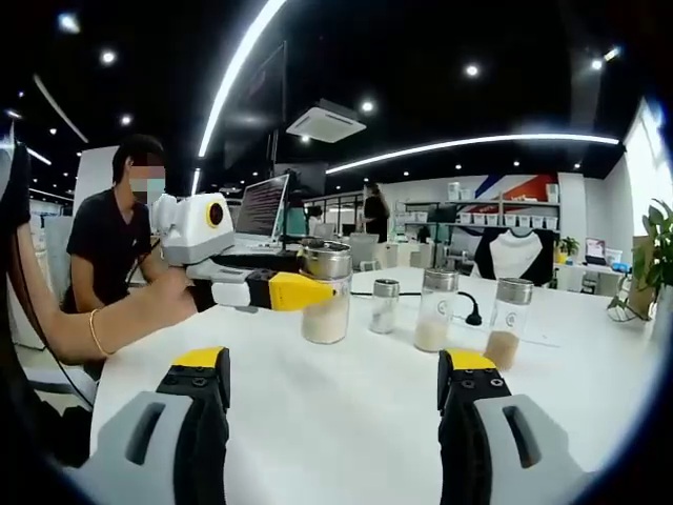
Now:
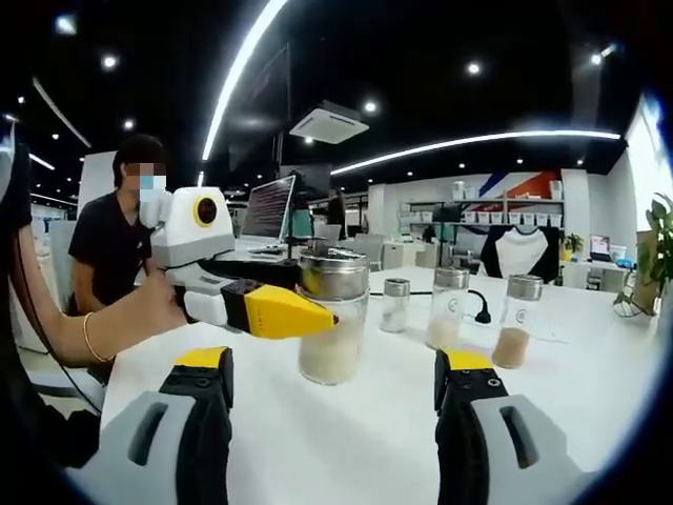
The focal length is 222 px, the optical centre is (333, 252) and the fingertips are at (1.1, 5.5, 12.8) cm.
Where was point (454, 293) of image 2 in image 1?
[443, 294]
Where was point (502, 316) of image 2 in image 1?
[491, 319]
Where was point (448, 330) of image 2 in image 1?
[437, 332]
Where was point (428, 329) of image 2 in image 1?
[417, 330]
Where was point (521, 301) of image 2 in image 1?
[510, 305]
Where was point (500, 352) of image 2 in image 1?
[489, 355]
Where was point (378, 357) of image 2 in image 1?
[367, 356]
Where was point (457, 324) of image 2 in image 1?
[447, 326]
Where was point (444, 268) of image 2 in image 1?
[433, 270]
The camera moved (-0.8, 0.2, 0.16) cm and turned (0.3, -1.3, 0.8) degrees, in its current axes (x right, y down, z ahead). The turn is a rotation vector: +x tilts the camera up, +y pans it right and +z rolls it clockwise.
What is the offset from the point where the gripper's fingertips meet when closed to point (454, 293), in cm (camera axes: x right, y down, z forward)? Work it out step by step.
In image 1: (443, 294)
Lens distortion: too large to triangulate
Depth: about 27.0 cm
Right of the camera: about 16.7 cm
Down from the camera: about 5.5 cm
From the fingertips = (right, down, depth) - fingertips = (16.7, 5.5, 27.0) - (1.1, 5.5, 12.8) = (15.6, 0.0, 14.2) cm
If I closed now, would that point be between the fingertips? no
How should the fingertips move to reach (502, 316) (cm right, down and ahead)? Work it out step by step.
In image 1: (491, 319)
Lens distortion: too large to triangulate
Depth: about 22.7 cm
Right of the camera: about 22.7 cm
Down from the camera: about 8.5 cm
From the fingertips = (right, down, depth) - fingertips = (22.7, 8.5, 22.7) - (1.1, 5.5, 12.8) = (21.6, 3.0, 9.9) cm
If I closed now, would that point be between the fingertips? no
